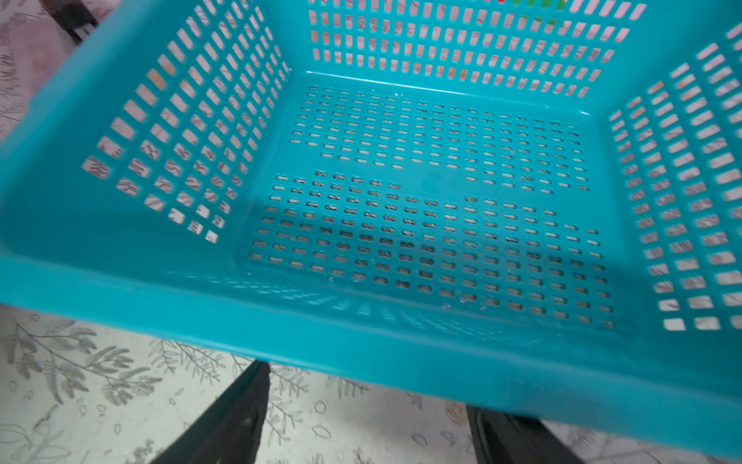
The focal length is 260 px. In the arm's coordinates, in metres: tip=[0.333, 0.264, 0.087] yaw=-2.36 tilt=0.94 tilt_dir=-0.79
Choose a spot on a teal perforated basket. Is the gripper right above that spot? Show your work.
Teal perforated basket: pixel (423, 197)
Where the gripper would land: (364, 374)
Error right in the image ≈ 0.046 m
Error up in the image ≈ 0.109 m
Image right, in the arm's axes = (cos(yaw), sin(yaw)) = (cos(-2.36), sin(-2.36)) = (-0.710, -0.704)
Image up, in the arm's axes = (-sin(yaw), cos(yaw)) = (0.704, -0.710)
Move = error right × image right + error up × image up = 0.046 × (-0.710, -0.704) + 0.109 × (0.704, -0.710) = (0.044, -0.110) m
Target = tip + move = (0.333, 0.264) + (0.044, -0.110) = (0.377, 0.154) m
Length of the move = √(0.044² + (-0.110)²) = 0.118 m
Lined up (within 0.02 m)? 0.118 ≥ 0.02, so no
